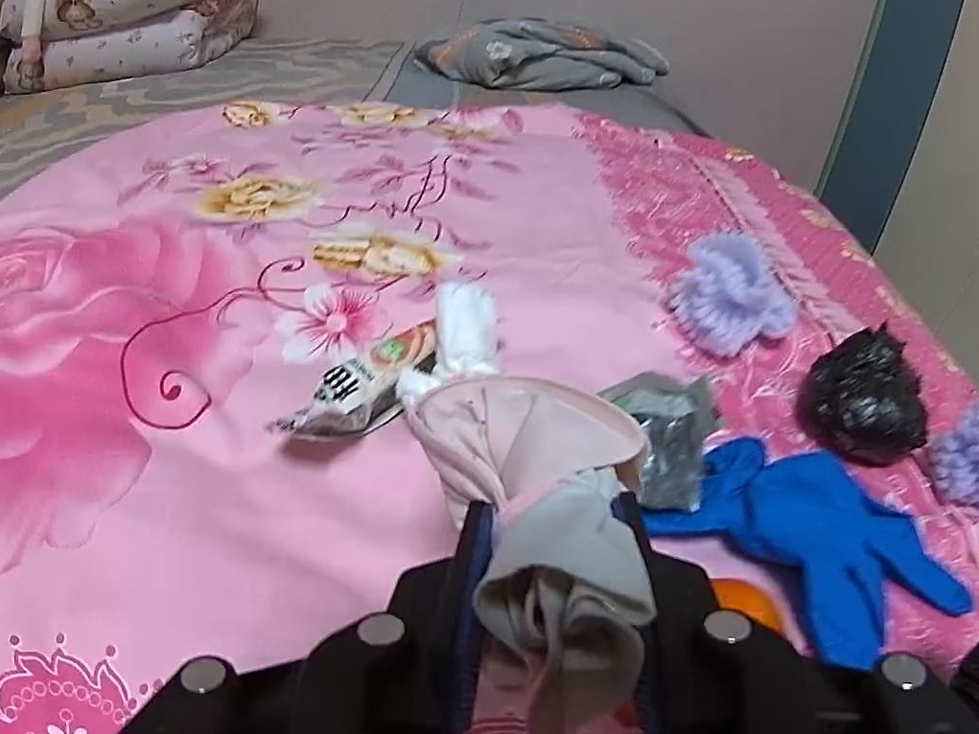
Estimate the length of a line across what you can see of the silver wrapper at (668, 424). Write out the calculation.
True span ≈ 5.7 cm
Edge pixels: (649, 373), (698, 501)
Span in the image = √((698 − 649)² + (501 − 373)²) = 137 px
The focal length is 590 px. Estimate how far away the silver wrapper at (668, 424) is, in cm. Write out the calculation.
Depth = focal length × true span ÷ span in the image = 590 × 5.7 ÷ 137 = 24.5 cm
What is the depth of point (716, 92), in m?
1.551
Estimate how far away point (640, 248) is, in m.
0.440
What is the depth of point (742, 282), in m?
0.329
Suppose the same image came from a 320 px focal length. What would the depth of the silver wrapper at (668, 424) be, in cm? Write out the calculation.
Depth = focal length × true span ÷ span in the image = 320 × 5.7 ÷ 137 = 13.3 cm
